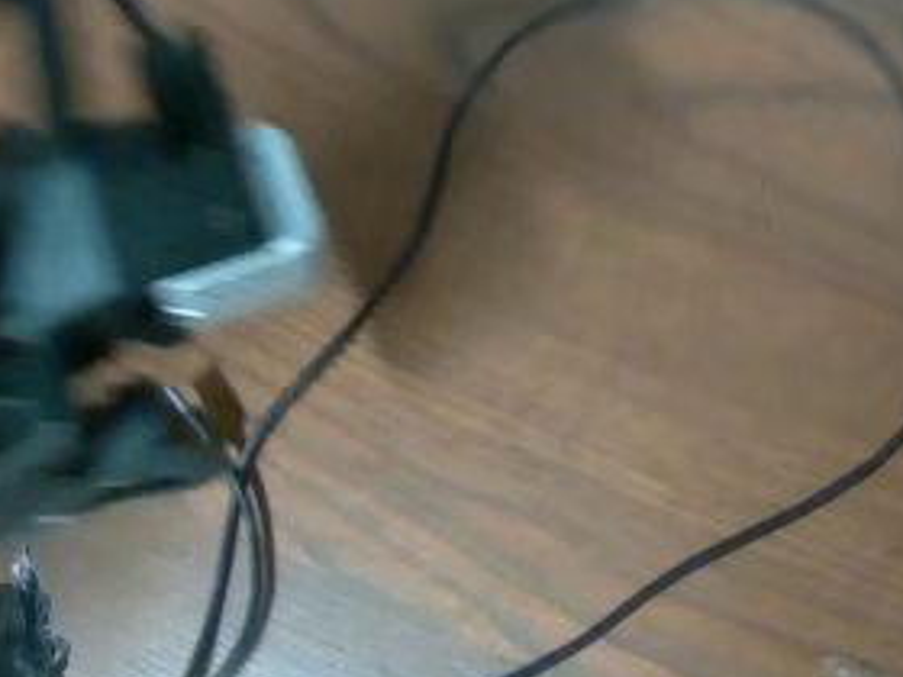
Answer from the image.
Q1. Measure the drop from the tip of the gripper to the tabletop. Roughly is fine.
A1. About 35 centimeters.

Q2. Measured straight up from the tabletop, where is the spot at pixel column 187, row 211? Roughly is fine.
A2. About 21 centimeters.

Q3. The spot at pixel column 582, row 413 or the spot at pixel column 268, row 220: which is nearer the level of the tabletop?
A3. The spot at pixel column 582, row 413.

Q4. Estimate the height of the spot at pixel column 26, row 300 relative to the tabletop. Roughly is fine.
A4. About 21 centimeters.

